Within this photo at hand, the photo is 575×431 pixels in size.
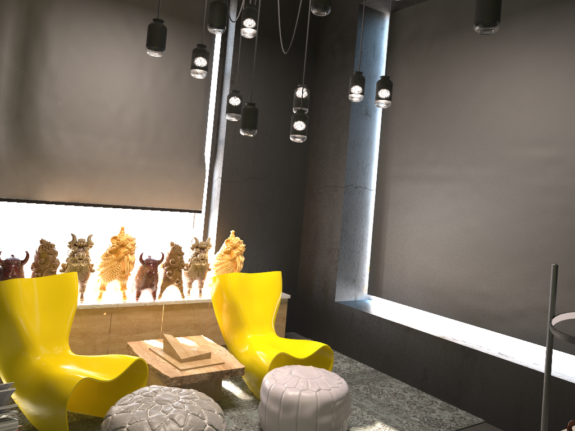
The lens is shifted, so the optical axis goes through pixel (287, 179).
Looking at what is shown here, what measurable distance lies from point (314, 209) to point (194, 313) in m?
1.81

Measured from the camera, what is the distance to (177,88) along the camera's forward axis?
5.15 m

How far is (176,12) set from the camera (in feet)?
16.8

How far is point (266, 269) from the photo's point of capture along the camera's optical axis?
5.55 metres

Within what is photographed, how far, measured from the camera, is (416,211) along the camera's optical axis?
499cm

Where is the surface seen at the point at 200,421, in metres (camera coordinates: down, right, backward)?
(1.27, -0.46, -2.60)

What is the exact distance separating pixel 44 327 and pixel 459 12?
14.5 feet

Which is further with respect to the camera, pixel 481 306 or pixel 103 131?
pixel 103 131

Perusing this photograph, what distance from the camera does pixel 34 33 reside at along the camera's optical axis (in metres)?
4.37

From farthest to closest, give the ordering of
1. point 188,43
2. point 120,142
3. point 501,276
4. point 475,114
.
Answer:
point 188,43 > point 120,142 > point 475,114 > point 501,276

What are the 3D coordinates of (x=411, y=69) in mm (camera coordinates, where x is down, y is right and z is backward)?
(-1159, 1302, -5221)

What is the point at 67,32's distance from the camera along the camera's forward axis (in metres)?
4.53

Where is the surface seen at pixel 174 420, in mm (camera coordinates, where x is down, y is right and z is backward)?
(1236, -581, -2550)

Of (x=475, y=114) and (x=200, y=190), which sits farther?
(x=200, y=190)

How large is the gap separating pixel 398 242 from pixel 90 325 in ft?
9.91

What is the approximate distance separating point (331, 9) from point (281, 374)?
410 cm

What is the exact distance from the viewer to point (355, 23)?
537 centimetres

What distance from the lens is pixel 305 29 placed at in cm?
580

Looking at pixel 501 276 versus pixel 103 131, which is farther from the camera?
pixel 103 131

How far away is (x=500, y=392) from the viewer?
3.64 meters

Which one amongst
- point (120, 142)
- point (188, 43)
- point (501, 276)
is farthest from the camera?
point (188, 43)

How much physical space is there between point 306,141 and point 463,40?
2.03m

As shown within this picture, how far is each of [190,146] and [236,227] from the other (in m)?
0.99
